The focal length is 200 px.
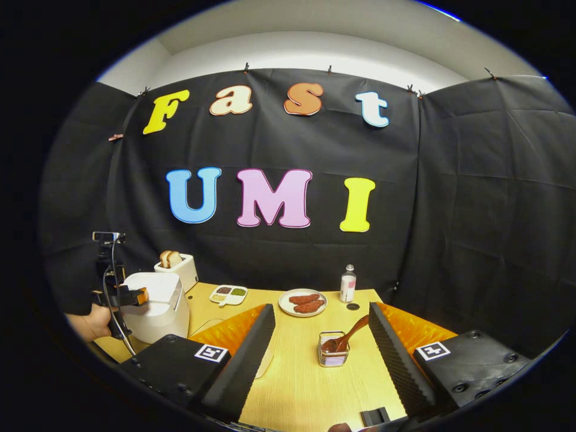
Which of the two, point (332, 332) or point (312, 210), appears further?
point (312, 210)

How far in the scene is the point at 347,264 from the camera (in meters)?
0.941

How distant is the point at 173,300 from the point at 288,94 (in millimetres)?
1185

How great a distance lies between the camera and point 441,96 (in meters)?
0.758

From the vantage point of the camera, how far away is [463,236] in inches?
24.85

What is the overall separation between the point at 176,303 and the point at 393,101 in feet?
5.447

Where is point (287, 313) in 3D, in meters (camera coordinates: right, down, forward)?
(-0.018, 0.425, 0.658)

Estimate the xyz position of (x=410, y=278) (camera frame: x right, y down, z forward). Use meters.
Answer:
(0.686, 0.410, 0.887)

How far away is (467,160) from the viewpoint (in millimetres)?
640

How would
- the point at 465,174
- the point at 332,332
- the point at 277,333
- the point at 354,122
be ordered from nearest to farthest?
the point at 332,332
the point at 277,333
the point at 465,174
the point at 354,122

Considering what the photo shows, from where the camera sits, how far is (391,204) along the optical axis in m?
0.940

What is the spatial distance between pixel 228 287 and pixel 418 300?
3.329 feet

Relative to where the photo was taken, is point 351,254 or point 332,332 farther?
point 351,254

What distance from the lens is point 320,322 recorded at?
583 millimetres

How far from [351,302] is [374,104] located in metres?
1.270

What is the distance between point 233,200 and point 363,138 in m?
0.782

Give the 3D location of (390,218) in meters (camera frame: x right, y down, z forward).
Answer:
(0.553, 0.015, 0.941)

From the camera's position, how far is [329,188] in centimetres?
92.1

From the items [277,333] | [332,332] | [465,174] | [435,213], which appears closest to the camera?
[332,332]

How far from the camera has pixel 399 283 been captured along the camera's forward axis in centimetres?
94.9

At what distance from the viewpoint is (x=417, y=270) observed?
0.857 metres

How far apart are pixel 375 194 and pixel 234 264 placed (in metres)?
0.852

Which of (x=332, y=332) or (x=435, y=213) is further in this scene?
(x=435, y=213)
